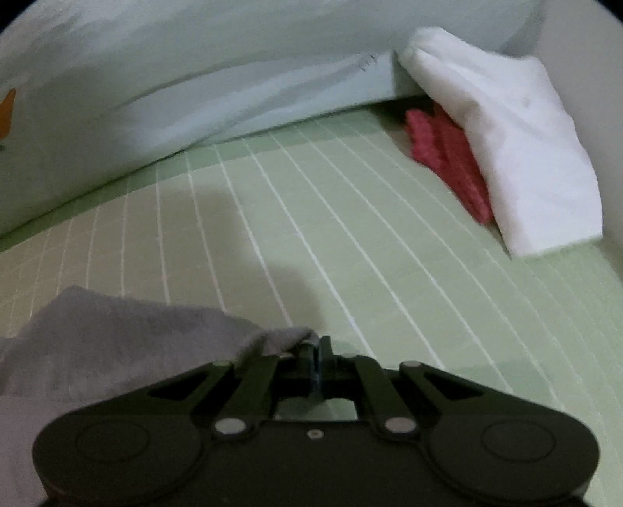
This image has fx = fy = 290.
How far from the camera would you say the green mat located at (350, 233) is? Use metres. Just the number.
0.248
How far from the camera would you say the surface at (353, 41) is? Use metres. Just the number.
0.241
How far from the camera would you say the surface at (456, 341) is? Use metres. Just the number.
0.190
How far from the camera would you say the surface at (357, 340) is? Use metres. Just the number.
0.187
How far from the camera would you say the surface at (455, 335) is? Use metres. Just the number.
0.193
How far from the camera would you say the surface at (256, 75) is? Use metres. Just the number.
0.235
